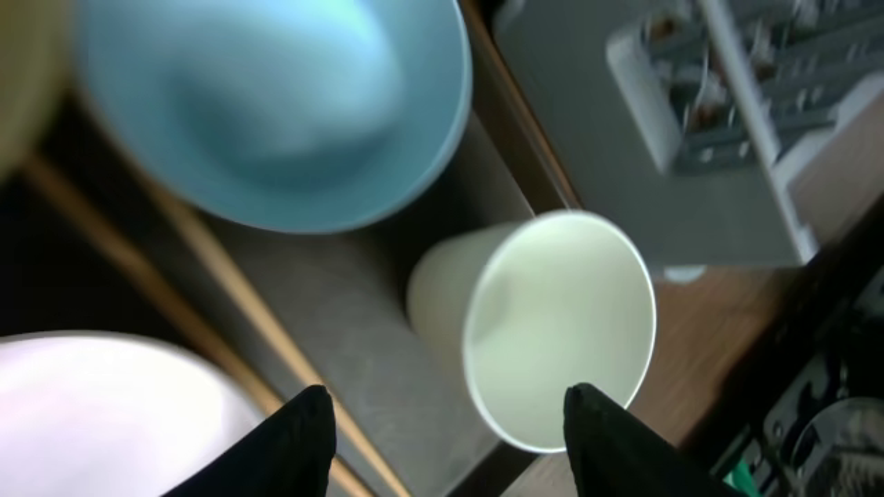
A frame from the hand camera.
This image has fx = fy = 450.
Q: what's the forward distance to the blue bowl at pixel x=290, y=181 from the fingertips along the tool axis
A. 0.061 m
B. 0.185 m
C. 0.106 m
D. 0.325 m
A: C
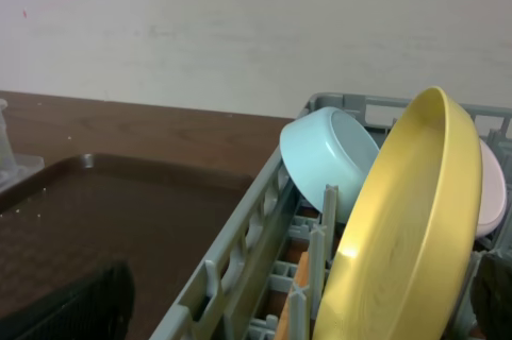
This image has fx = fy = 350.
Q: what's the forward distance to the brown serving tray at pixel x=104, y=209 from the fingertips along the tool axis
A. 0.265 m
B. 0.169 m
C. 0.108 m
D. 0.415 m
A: A
